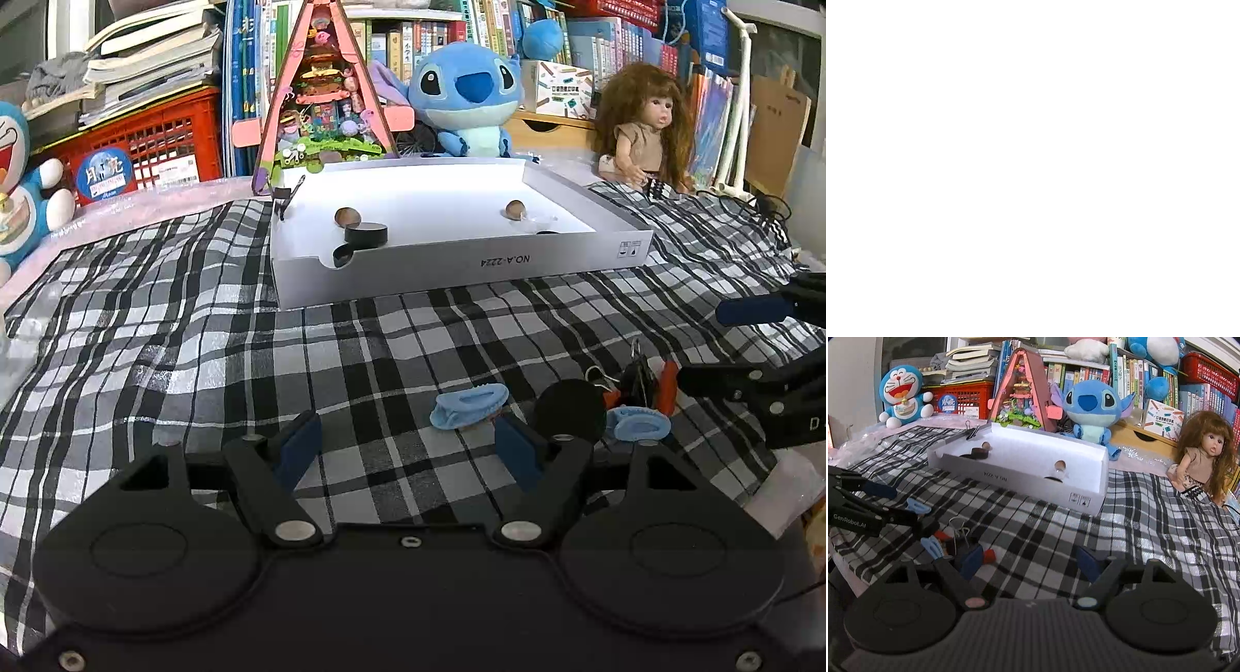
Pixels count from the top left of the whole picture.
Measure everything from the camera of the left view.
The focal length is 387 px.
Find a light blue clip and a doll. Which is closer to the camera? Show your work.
Light blue clip: pixel (467, 406), depth: about 16.2 cm
Doll: pixel (644, 129), depth: about 48.9 cm
Compare the depths: 16.2 < 48.9
Closer: light blue clip
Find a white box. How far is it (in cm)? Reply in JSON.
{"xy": [465, 269], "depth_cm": 24.3}
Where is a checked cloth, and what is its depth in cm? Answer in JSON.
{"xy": [206, 337], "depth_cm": 19.9}
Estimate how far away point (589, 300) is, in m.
0.24
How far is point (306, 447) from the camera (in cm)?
12.3
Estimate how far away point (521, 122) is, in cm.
54.0
